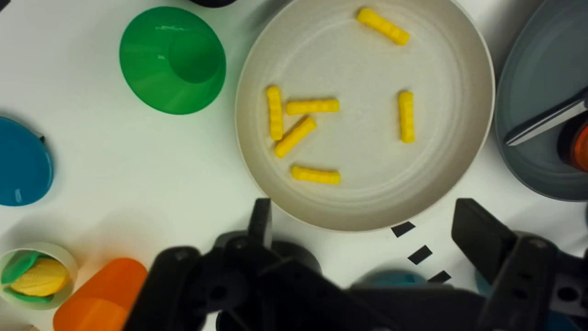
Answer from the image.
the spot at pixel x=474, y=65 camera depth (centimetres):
32.4
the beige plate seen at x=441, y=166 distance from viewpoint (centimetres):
36.6
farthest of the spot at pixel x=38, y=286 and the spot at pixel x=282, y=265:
spot at pixel x=38, y=286
